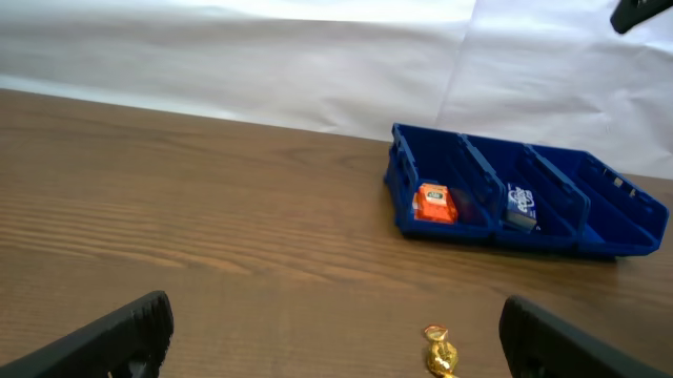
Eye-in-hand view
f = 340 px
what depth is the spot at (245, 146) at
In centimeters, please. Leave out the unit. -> 53.4
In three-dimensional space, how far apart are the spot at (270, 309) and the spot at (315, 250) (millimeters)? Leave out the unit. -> 88
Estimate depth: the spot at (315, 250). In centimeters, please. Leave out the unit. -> 36.3
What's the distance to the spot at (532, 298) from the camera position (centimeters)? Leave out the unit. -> 35.3
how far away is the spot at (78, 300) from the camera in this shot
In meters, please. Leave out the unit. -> 0.269
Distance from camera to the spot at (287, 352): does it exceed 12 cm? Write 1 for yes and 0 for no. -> 1
